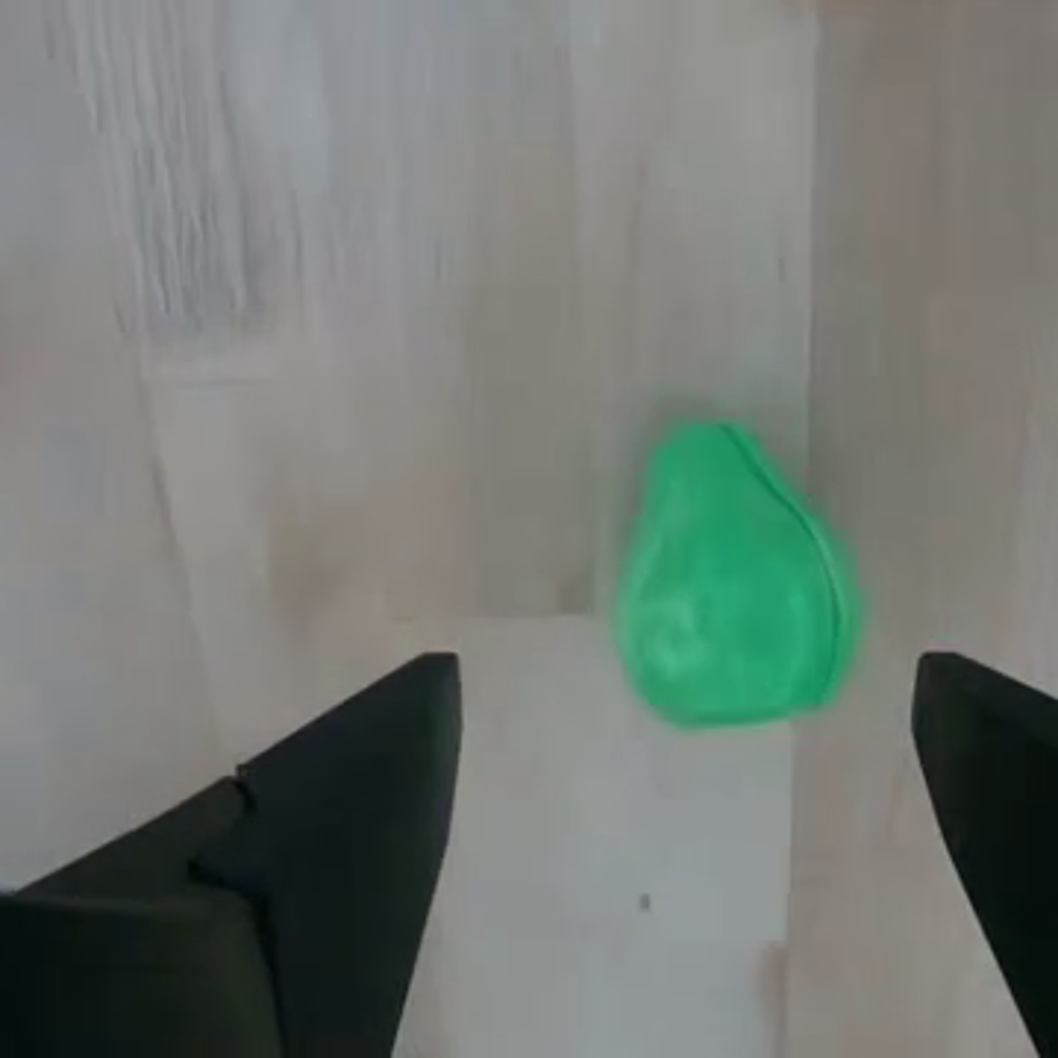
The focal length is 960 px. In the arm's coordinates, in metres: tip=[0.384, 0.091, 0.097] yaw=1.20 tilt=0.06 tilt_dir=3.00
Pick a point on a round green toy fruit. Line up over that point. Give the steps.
Round green toy fruit: at (730, 577)
Going straight down, the gripper lands at: (671, 534)
Error right in the picture ≈ 0.010 m
Error up in the picture ≈ -0.007 m
Picture right, in the arm's axes = (cos(yaw), sin(yaw)) = (cos(1.20), sin(1.20)) = (0.362, 0.932)
Picture up, in the arm's axes = (-sin(yaw), cos(yaw)) = (-0.932, 0.362)
Move = error right × picture right + error up × picture up = 0.010 × (0.362, 0.932) + (-0.007) × (-0.932, 0.362) = (0.010, 0.007) m
Goal = tip + move = (0.384, 0.091) + (0.010, 0.007) = (0.394, 0.098) m
Length of the move = √(0.010² + 0.007²) = 0.012 m
Already lined up (within 0.02 m)? 0.012 < 0.02, so yes
